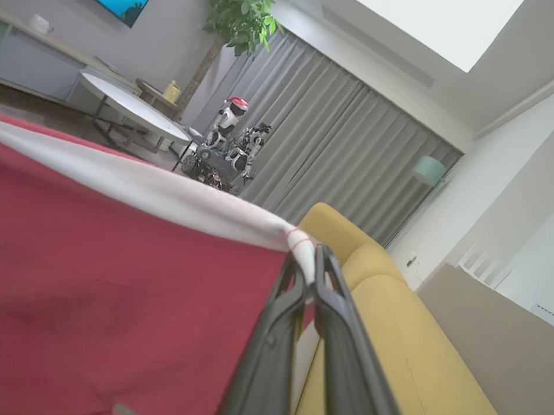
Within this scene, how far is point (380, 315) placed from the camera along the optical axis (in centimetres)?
81.8

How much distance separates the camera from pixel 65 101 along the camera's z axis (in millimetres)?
2304

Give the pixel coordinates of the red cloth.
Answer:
[78, 279]

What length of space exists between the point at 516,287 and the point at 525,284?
0.151 feet

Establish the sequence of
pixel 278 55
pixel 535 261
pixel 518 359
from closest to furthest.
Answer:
pixel 518 359
pixel 535 261
pixel 278 55

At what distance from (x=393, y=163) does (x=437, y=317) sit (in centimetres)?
266.8

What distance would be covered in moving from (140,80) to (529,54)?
3156mm

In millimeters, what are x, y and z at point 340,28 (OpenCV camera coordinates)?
(754, -2122, 3512)

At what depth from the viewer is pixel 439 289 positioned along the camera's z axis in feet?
4.338

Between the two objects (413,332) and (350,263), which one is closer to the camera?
(413,332)

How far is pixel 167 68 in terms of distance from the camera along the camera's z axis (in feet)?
10.353

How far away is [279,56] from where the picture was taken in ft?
12.583

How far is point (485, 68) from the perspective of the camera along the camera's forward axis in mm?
2316

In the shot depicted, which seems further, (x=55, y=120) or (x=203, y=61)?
(x=203, y=61)

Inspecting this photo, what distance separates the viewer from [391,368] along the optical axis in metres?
0.520

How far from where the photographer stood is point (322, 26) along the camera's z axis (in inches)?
142.44

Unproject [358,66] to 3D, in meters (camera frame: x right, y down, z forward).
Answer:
(0.987, -1.693, 3.514)

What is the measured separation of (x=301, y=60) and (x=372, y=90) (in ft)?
3.218
